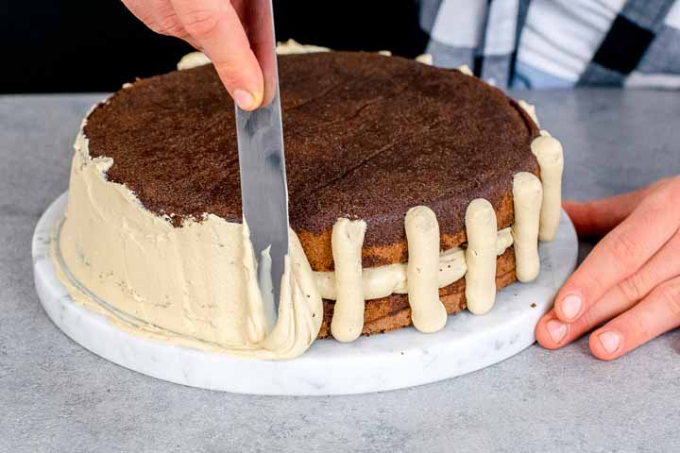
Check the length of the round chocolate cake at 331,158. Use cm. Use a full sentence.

Lengthwise, the round chocolate cake at 331,158 comes in at around 25.2 cm.

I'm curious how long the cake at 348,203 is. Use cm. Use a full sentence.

In real life, the cake at 348,203 is about 26.9 cm long.

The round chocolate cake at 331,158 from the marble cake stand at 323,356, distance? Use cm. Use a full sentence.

Between the round chocolate cake at 331,158 and the marble cake stand at 323,356, the distance is 10.9 cm.

